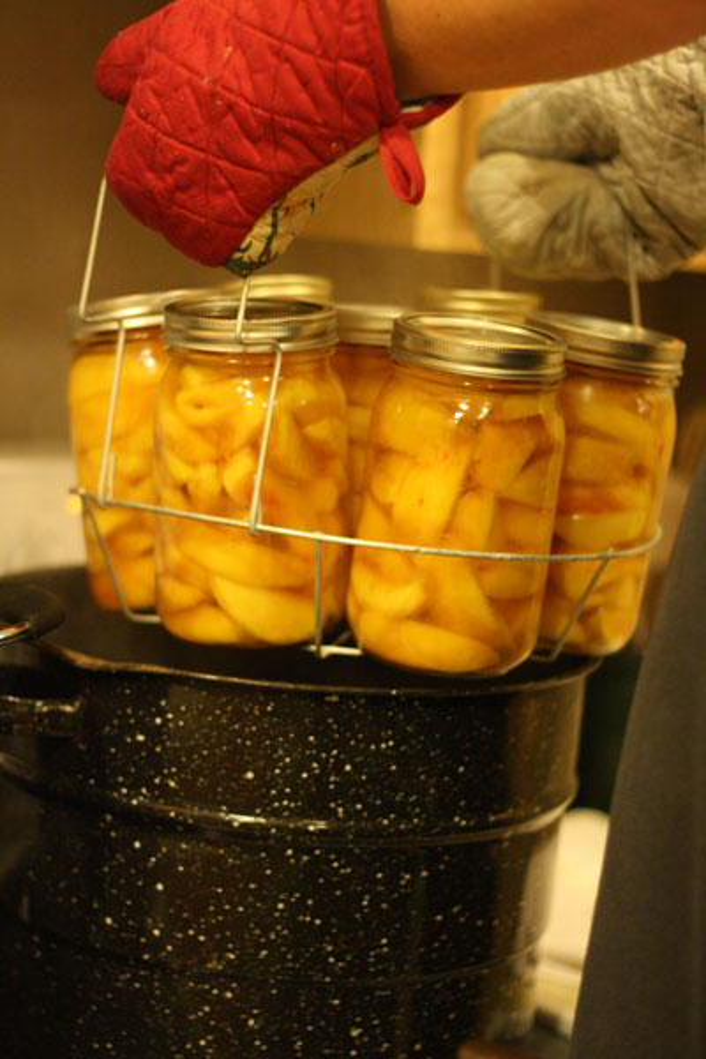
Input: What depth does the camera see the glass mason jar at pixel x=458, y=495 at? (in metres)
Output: about 0.867 m
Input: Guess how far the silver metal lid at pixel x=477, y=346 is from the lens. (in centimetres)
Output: about 85.5 cm
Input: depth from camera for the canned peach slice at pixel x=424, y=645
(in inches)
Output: about 34.8 in
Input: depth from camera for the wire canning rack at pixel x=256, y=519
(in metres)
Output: about 0.883 m
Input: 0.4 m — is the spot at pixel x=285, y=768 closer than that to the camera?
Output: no
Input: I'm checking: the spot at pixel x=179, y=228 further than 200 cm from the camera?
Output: no
